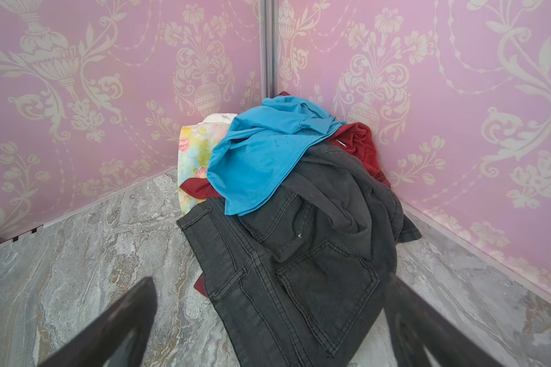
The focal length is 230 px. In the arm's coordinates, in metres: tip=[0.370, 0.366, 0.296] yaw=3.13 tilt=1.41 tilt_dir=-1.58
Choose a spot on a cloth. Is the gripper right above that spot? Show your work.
Cloth: at (271, 134)
Spot straight below the gripper: below the picture
Error right in the picture ≈ 0.011 m
Error up in the picture ≈ 0.329 m
Picture right, in the arm's axes = (cos(yaw), sin(yaw)) = (cos(3.13), sin(3.13)) = (-1.000, 0.012)
Picture up, in the arm's axes = (-sin(yaw), cos(yaw)) = (-0.012, -1.000)
Move = error right × picture right + error up × picture up = 0.011 × (-1.000, 0.012) + 0.329 × (-0.012, -1.000) = (-0.015, -0.329) m
New position = tip + move = (0.370, 0.366) + (-0.015, -0.329) = (0.355, 0.037) m
Length of the move = √((-0.015)² + (-0.329)²) = 0.329 m
Lined up (within 0.02 m)? 0.329 ≥ 0.02, so no
